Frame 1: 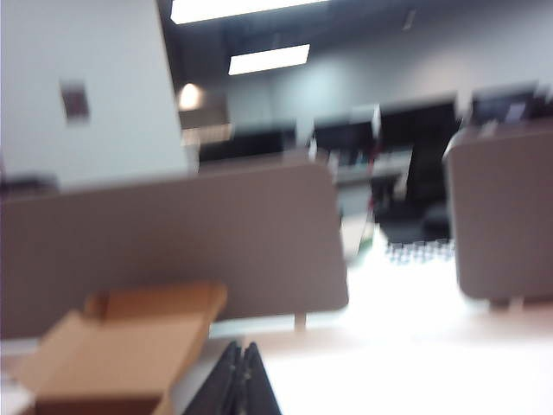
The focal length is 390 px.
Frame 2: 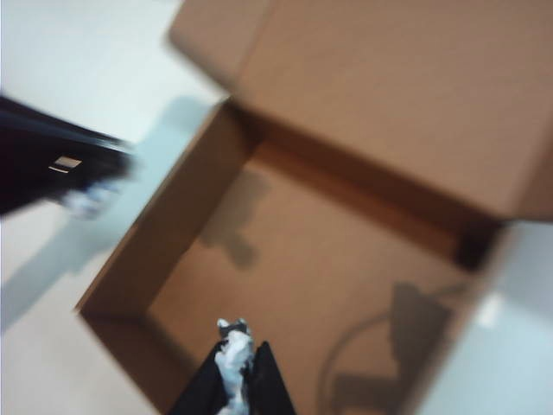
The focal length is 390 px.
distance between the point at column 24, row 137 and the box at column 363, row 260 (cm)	20.1
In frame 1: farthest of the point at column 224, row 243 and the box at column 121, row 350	point at column 224, row 243
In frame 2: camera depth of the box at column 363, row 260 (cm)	26.2
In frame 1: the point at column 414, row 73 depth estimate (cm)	491.1
